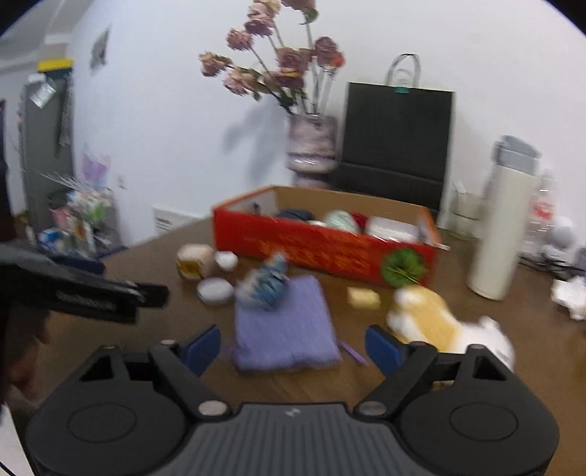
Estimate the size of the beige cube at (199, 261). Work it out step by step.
True size ≈ 5.5 cm
Edges: (175, 263), (215, 261)
Size in pixels = √((215 − 175)² + (263 − 261)²) = 40 px
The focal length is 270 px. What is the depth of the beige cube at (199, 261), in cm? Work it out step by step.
Depth = focal length × true size / size in pixels = 270 × 5.5 / 40 = 37.1 cm
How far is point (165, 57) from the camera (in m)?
0.864
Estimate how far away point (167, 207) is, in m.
1.186
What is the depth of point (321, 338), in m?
0.251
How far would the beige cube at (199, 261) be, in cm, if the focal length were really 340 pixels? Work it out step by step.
Depth = focal length × true size / size in pixels = 340 × 5.5 / 40 = 46.8 cm
